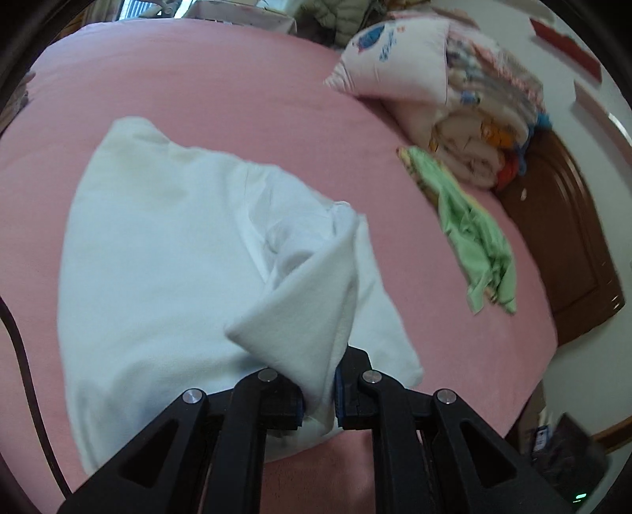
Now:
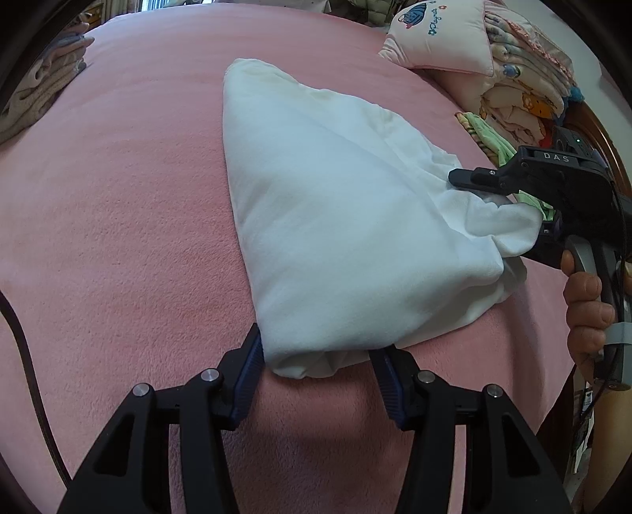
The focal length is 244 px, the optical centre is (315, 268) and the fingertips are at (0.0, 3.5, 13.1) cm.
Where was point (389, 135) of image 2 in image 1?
[245, 204]
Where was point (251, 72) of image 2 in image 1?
[110, 144]
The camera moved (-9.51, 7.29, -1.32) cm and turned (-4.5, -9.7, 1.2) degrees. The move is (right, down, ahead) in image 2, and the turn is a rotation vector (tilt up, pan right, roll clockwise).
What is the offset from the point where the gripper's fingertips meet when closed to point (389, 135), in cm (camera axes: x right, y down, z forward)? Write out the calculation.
Match in image 1: (245, 204)
Lens distortion: too large to triangulate
Depth by eye ≈ 21.4 cm
Right of the camera ≈ 7.6 cm
Down from the camera ≈ -13.6 cm
From the fingertips = (right, down, depth) - fingertips = (7.6, -13.6, 21.4) - (0.0, 3.5, 13.1) = (7.6, -17.1, 8.3) cm
Would closing now pinch that exact spot? no
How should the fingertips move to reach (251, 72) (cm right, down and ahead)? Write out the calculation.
Match in image 1: (110, 144)
Lens distortion: too large to triangulate
Depth by eye ≈ 17.4 cm
Right of the camera ≈ -6.2 cm
Down from the camera ≈ -19.2 cm
From the fingertips = (right, down, depth) - fingertips = (-6.2, -19.2, 17.4) - (0.0, 3.5, 13.1) = (-6.2, -22.7, 4.3) cm
Would closing now pinch that exact spot? no
